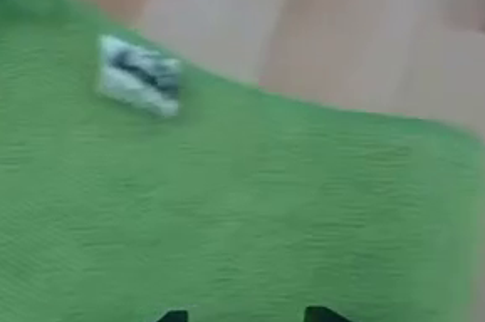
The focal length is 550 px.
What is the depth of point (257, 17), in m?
0.19
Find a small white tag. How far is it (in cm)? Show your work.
Location: (138, 71)
Edges: (100, 63), (179, 91)
Size in pixels = sqrt((179 - 100)^2 + (91 - 63)^2) = 84 px
True size: about 2.4 cm
Depth = focal length * true size / size in pixels = 550 * 2.4 / 84 = 15.7 cm
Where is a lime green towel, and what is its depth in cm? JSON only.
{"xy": [47, 215], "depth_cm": 14.2}
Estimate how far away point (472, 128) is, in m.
0.16
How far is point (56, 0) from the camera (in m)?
0.18
